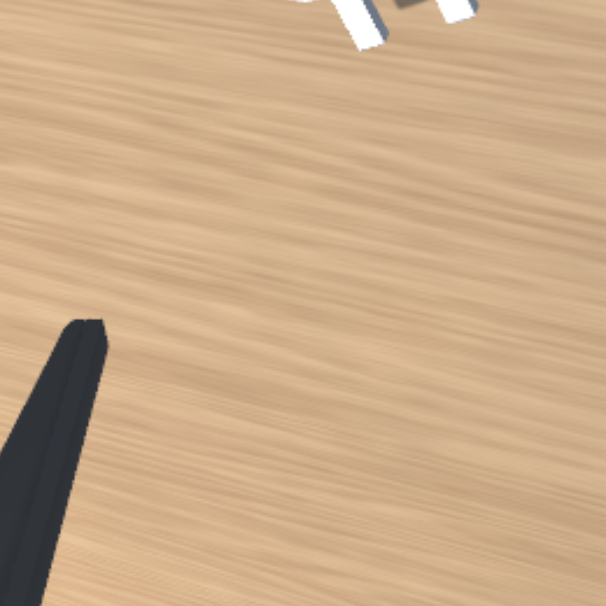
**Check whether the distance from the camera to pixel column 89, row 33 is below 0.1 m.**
No.

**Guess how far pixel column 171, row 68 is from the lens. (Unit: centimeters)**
26.5 cm.

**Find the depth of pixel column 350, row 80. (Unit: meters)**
0.247 m.

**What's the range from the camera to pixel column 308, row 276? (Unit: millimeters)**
303 mm.

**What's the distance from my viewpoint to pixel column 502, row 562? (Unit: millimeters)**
373 mm.

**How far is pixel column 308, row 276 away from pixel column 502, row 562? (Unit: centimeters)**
13.8 cm.

